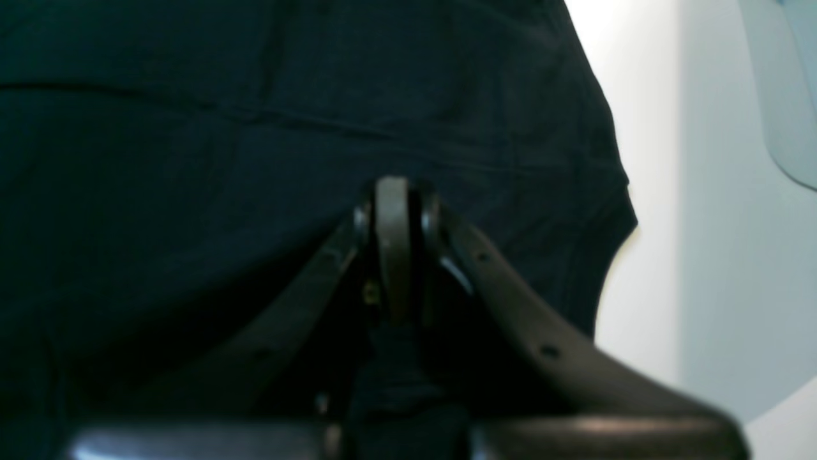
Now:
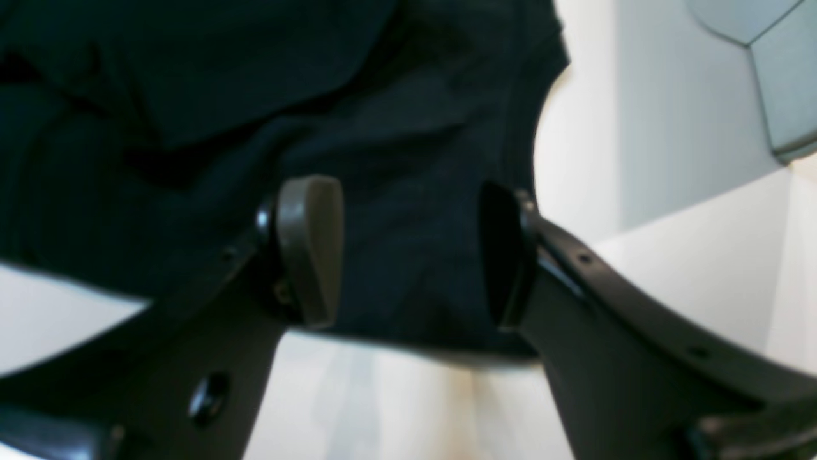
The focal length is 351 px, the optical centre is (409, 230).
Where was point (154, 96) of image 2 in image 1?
[173, 283]
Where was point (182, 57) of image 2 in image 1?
[204, 238]
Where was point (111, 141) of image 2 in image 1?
[127, 334]
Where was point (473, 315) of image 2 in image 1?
out of view
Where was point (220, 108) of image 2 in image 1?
[234, 296]
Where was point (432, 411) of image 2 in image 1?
out of view
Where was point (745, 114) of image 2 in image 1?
out of view
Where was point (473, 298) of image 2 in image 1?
out of view
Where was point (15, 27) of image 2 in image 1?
[58, 206]
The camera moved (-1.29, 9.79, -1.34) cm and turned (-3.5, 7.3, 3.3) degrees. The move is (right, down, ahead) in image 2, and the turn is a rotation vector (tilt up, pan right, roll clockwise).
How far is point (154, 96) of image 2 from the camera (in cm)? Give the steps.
In image 1: (173, 283)
Lens distortion: small
Corrected for the turn = (173, 283) rotated by (3.5, -7.3, -3.3) degrees = (108, 282)
Disparity in y = 282 - 96 = 186 px
Pixels from centre = 282 - 230 = 52 px
Depth = (focal length * move down - pixels from centre * move ahead) / disparity = (351 * 9.79 - 52 * (-1.34)) / 186 = (3436.29 - (-69.68)) / 186 = 3505.97 / 186 = 18.8 cm
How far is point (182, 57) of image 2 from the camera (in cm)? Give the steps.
In image 1: (204, 238)
Lens distortion: small
Corrected for the turn = (204, 238) rotated by (3.5, -7.3, -3.3) degrees = (139, 230)
Disparity in y = 230 - 57 = 173 px
Pixels from centre = 230 - 230 = 0 px
Depth = (focal length * move down - pixels from centre * move ahead) / disparity = (351 * 9.79 - 0 * (-1.34)) / 173 = (3436.29 - 0) / 173 = 3436.29 / 173 = 19.9 cm
